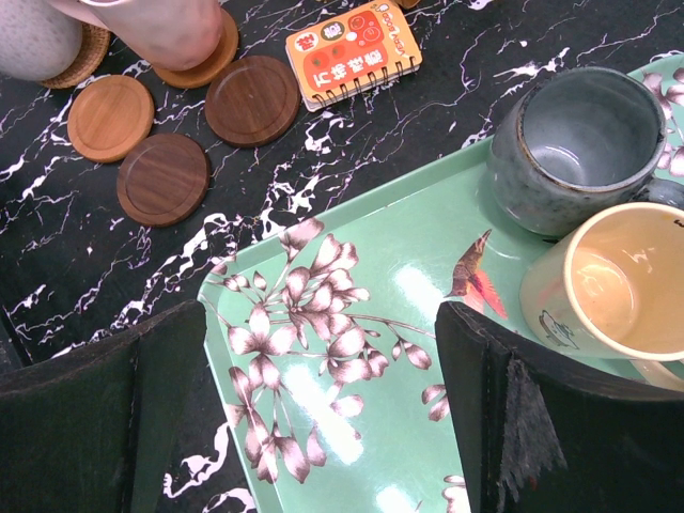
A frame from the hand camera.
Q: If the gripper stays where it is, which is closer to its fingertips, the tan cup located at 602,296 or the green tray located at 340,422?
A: green tray
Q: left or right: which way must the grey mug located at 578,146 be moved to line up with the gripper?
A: left
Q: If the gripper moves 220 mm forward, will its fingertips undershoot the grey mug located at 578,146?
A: no
